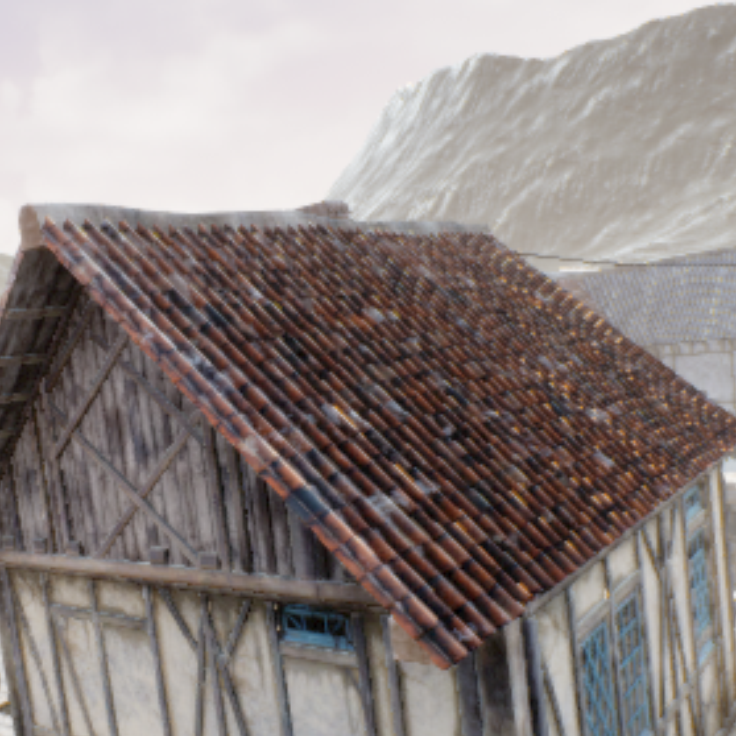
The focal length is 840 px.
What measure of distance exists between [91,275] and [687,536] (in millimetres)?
6269

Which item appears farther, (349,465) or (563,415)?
(563,415)

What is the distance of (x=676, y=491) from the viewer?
8.24 meters

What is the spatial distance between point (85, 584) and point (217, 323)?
3.20 meters

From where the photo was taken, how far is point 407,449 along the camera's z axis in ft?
20.3

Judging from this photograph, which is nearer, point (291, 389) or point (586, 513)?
point (291, 389)

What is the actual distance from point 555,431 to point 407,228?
12.3 feet

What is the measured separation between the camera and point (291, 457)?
17.4 ft

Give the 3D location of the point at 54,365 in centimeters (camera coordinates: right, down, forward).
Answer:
(-280, -3, 715)

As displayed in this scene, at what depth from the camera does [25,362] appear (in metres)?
6.95

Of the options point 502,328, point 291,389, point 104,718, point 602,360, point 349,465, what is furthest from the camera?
point 602,360

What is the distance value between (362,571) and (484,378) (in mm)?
3561

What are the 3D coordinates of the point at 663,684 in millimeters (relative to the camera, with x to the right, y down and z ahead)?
(2536, 2825, 7907)

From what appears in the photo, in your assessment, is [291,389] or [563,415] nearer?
[291,389]

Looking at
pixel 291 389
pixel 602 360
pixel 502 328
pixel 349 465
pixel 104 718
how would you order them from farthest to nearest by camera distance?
1. pixel 602 360
2. pixel 502 328
3. pixel 104 718
4. pixel 291 389
5. pixel 349 465

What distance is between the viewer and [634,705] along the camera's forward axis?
7.31m

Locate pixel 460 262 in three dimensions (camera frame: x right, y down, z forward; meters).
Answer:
(1.02, -1.26, 10.77)

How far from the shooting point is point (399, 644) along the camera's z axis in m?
4.77

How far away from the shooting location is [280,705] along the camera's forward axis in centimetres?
643

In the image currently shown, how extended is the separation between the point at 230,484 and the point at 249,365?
92cm

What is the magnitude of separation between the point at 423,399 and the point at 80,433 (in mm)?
2932

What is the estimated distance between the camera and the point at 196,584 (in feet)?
21.0

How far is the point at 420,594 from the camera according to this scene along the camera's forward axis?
4.89 meters
